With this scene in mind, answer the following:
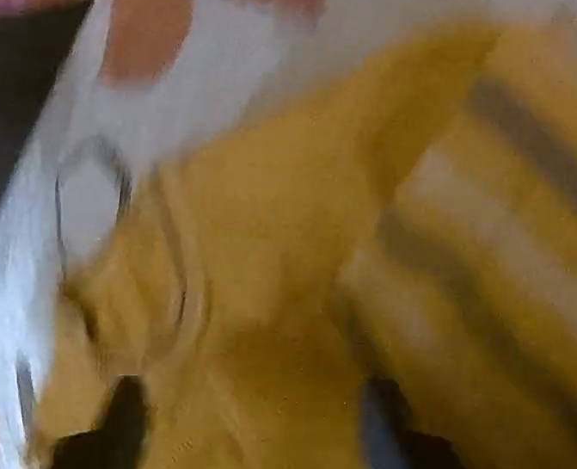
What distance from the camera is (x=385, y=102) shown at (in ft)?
0.50

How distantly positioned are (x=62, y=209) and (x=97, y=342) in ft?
0.39

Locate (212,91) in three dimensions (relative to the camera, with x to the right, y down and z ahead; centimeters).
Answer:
(-3.4, -6.5, 23.3)

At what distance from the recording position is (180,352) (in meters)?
0.22

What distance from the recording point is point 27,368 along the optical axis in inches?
15.87

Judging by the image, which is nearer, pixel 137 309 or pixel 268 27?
pixel 268 27

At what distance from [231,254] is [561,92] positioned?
0.417 ft

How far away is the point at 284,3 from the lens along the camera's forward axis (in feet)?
0.66

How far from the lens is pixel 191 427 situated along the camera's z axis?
0.663 ft

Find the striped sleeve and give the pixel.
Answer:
[537,244]

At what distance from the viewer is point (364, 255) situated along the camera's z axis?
0.15 metres

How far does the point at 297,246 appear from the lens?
0.564 feet

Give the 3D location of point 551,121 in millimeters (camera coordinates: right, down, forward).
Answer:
(61, -26, 110)

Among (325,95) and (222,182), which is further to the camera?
(222,182)

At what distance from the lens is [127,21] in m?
0.30

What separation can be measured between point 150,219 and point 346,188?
0.11 m

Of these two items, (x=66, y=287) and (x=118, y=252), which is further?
(x=66, y=287)

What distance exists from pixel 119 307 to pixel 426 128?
185 millimetres
